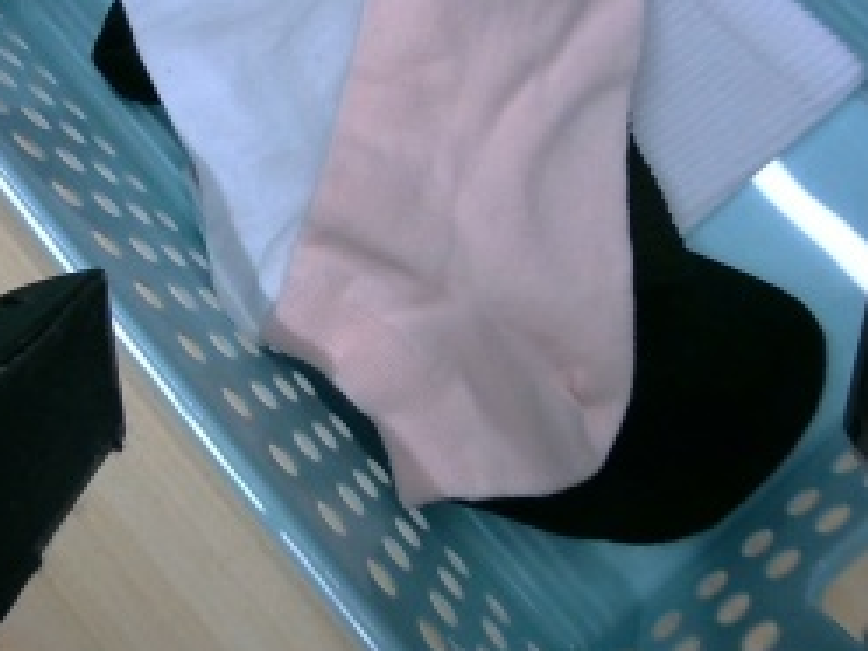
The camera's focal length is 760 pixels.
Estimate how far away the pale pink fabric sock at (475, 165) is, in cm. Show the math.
True size ≈ 7.6 cm
Endpoints: (328, 161), (626, 170)
Size in pixels = √((626 − 328)² + (170 − 161)²) = 298 px
Depth = focal length × true size / size in pixels = 760 × 7.6 / 298 = 19.4 cm
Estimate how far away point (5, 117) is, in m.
0.171
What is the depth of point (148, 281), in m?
0.167
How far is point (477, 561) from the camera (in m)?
0.202
